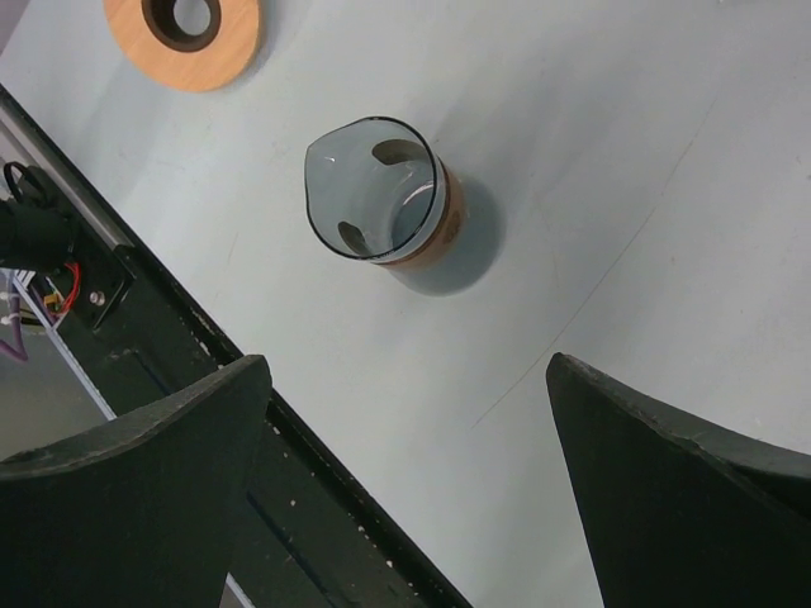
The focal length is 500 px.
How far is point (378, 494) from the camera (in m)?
0.372
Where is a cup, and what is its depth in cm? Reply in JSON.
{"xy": [384, 199], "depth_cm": 31.9}
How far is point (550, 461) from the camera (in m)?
0.330
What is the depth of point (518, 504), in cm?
33.6
